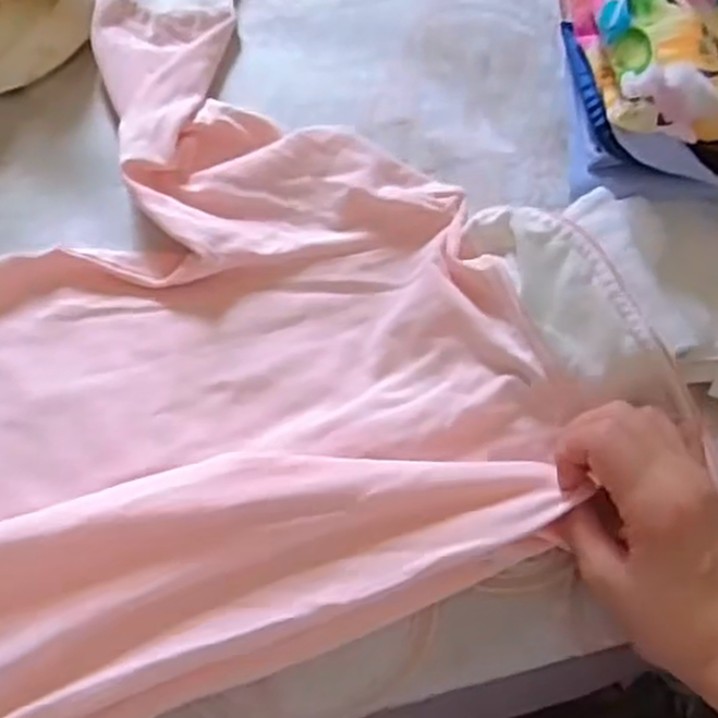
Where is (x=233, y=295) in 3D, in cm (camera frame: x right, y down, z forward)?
(-6.9, -3.3, 45.6)

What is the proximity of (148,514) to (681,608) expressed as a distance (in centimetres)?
24.0

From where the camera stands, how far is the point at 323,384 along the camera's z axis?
442 millimetres

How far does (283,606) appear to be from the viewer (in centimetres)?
37.8

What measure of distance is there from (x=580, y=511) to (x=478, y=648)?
8.3 cm

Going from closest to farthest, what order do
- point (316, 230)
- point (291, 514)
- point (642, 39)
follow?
1. point (291, 514)
2. point (642, 39)
3. point (316, 230)

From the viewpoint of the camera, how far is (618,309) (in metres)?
0.41

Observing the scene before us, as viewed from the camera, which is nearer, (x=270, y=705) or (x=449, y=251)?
(x=270, y=705)

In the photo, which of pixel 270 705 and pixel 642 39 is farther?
pixel 642 39

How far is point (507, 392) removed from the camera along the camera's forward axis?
428 mm

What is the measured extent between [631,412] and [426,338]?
0.365 ft

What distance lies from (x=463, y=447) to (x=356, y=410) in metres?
0.06

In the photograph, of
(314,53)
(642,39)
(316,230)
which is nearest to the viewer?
(642,39)

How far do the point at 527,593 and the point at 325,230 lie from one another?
0.741 ft

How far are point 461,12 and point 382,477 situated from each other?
32.3cm

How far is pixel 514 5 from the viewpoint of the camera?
551mm

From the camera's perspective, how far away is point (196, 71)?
50.1cm

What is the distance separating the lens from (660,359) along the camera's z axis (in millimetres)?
402

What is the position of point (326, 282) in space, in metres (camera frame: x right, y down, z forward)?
(-0.019, -0.041, 0.470)

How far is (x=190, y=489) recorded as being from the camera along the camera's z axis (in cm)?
37.8

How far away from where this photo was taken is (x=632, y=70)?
421 millimetres

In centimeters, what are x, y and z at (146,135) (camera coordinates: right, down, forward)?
(-11.8, -12.2, 46.6)
